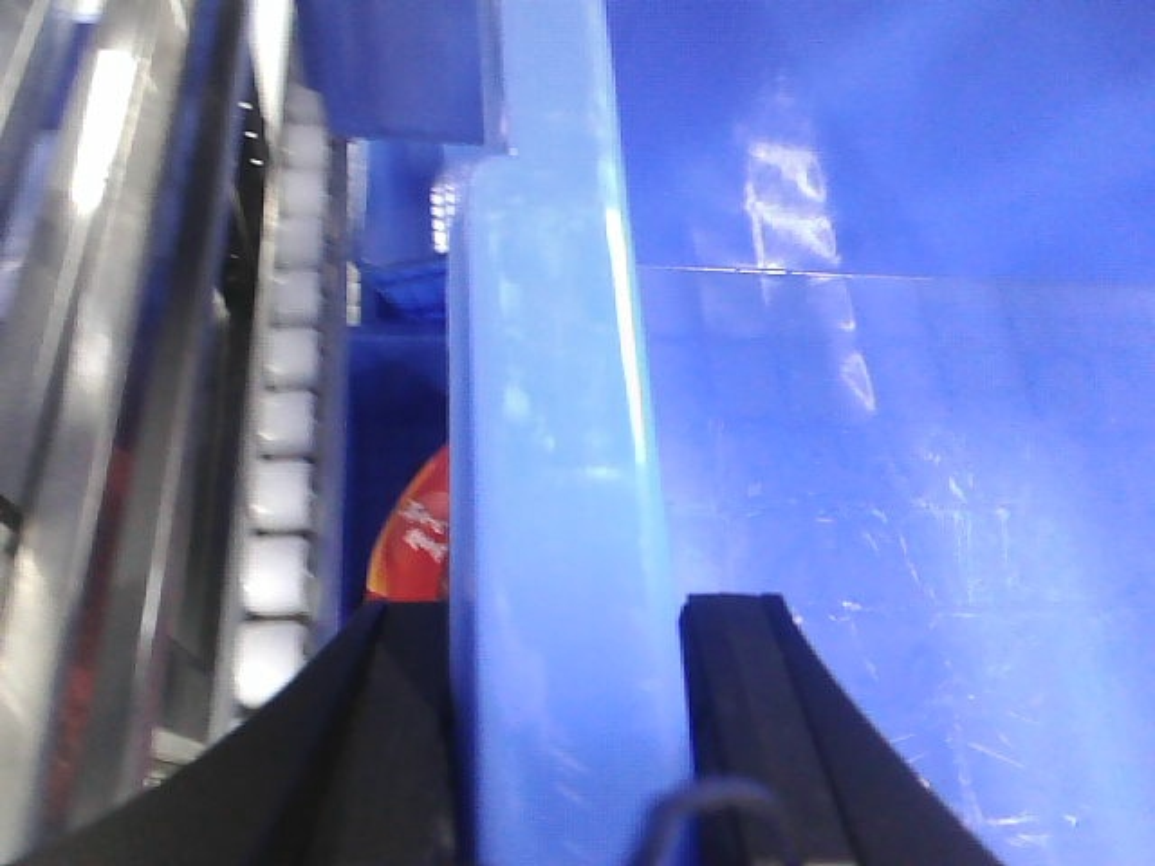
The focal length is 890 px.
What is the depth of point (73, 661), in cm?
32.0
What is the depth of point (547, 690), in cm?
8.3
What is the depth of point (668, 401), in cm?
30.4
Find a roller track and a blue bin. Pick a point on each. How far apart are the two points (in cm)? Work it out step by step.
Roller track: pixel (280, 507), depth: about 39.0 cm
Blue bin: pixel (867, 543), depth: about 29.4 cm
Difference across the image: about 22.2 cm
Depth difference = 39.0 - 29.4 = 9.6 cm
Straight-line distance = sqrt(difference across the image^2 + depth difference^2) = sqrt(22.2^2 + 9.6^2) = 24.2 cm
